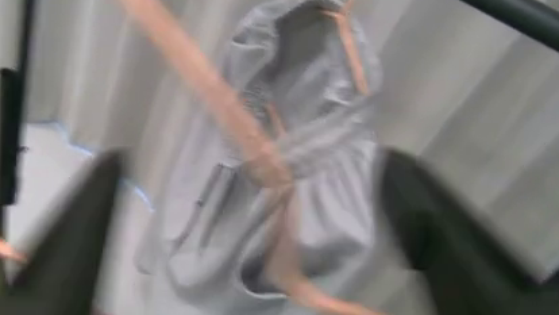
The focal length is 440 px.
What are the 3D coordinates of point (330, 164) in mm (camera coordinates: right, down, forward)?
(40, 5, 370)

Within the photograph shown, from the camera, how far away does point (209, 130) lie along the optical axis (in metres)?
0.643

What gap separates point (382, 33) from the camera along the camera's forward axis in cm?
99.5

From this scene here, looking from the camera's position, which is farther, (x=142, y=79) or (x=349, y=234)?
(x=142, y=79)

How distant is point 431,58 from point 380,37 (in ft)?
0.383

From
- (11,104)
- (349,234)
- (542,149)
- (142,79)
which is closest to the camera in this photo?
(349,234)

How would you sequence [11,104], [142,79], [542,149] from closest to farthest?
1. [11,104]
2. [542,149]
3. [142,79]

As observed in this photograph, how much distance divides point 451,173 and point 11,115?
0.913 metres

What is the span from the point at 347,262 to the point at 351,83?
159mm

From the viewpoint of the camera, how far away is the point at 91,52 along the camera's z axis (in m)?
1.373

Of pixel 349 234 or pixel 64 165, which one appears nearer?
pixel 349 234

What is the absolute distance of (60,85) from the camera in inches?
59.50

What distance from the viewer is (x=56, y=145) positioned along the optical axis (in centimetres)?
156.6

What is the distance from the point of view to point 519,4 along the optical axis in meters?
0.387

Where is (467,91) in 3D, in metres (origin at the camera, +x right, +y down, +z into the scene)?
(0.384, -0.137, 0.967)

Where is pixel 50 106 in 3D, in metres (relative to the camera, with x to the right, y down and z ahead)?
(-0.869, -0.198, 1.557)

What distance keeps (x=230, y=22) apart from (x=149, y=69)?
0.333 metres

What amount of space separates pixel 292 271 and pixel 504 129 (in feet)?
2.489

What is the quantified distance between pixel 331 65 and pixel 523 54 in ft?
2.133

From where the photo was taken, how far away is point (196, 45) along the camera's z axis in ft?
3.916

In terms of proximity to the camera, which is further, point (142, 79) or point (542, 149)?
point (142, 79)

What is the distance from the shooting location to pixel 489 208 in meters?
1.056

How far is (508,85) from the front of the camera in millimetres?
955
